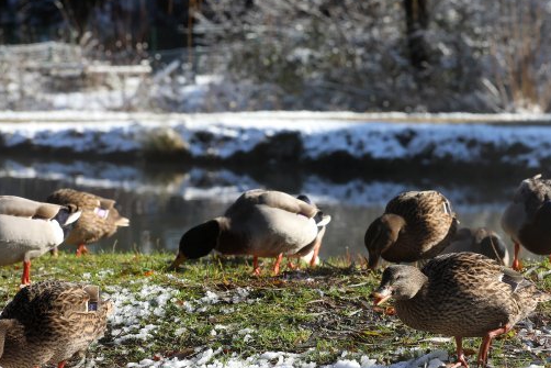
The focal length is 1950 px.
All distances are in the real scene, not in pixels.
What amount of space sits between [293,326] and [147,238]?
10777mm

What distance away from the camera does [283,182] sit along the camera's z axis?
29.7 metres

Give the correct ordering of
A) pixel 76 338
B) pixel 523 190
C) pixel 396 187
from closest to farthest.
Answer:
pixel 76 338 < pixel 523 190 < pixel 396 187

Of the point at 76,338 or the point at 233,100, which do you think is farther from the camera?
the point at 233,100

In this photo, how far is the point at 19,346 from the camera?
30.4ft

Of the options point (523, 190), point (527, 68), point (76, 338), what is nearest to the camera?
point (76, 338)

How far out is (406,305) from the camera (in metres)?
9.48

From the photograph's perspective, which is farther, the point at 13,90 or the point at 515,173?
the point at 13,90

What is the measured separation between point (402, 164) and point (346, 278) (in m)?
18.0

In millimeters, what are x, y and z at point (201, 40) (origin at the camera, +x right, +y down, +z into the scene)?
(-2044, -3970, 53953)

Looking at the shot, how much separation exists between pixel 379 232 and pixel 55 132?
22.1m

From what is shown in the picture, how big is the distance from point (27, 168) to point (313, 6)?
15.5 metres

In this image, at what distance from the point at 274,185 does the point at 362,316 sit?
719 inches

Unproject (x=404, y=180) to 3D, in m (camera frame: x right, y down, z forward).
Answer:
(1.99, -0.05, 30.01)

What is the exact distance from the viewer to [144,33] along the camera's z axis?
6109 cm

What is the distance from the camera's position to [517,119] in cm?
3558

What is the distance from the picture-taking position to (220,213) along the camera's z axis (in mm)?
24354

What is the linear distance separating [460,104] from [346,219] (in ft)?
63.7

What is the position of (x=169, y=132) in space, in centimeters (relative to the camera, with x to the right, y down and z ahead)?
(-181, -88, 3343)

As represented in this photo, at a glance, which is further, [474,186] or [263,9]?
[263,9]

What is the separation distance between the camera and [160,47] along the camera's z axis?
68940mm

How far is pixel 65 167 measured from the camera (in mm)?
32591

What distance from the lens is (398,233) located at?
13.0m
